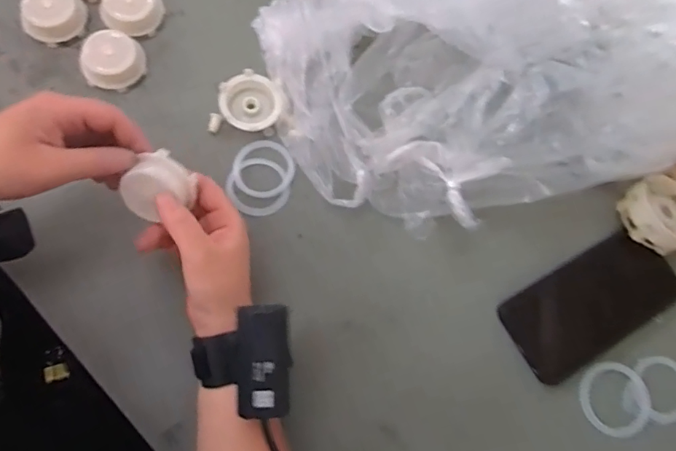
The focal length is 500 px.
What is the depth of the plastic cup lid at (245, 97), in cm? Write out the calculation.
Endpoints: (217, 101), (281, 101)
True size ~ 5.8 cm
Size in the image = 281 - 217 = 64 px
Depth = focal length * true size / size in the image = 500 * 5.8 / 64 = 45.3 cm
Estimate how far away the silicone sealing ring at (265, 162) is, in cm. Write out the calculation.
Endpoints: (228, 175), (295, 175)
True size ~ 5.9 cm
Size in the image = 295 - 228 = 67 px
Depth = focal length * true size / size in the image = 500 * 5.9 / 67 = 44.0 cm
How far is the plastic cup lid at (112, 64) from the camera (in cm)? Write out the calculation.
Endpoints: (78, 61), (147, 61)
True size ~ 6.0 cm
Size in the image = 147 - 78 = 69 px
Depth = focal length * true size / size in the image = 500 * 6.0 / 69 = 43.5 cm
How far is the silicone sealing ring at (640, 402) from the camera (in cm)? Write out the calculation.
Endpoints: (615, 362), (615, 438)
True size ~ 6.5 cm
Size in the image = 438 - 362 = 76 px
Depth = focal length * true size / size in the image = 500 * 6.5 / 76 = 42.8 cm
